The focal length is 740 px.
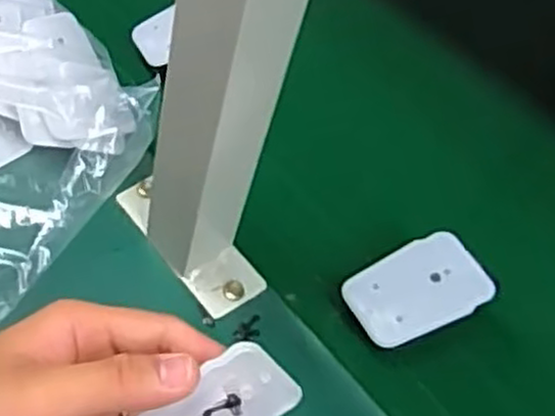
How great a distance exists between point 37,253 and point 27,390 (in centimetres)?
16.1

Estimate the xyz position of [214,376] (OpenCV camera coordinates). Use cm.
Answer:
(-2.6, 6.3, 28.8)

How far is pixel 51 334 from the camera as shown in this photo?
0.976 ft

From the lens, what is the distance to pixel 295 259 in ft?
1.53

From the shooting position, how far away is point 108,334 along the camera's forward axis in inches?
12.12

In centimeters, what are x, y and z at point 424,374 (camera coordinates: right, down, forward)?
(7.3, 9.0, 45.2)

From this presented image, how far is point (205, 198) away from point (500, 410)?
19.2cm

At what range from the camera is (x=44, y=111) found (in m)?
0.44

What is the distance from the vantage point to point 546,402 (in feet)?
1.51

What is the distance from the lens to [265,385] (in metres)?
0.30

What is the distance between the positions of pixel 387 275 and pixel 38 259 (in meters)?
0.20

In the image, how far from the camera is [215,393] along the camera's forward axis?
0.29 m

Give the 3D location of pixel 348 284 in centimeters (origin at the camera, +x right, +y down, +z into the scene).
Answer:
(3.4, 4.2, 44.3)

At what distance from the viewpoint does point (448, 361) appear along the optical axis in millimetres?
461

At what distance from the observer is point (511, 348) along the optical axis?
0.47 m
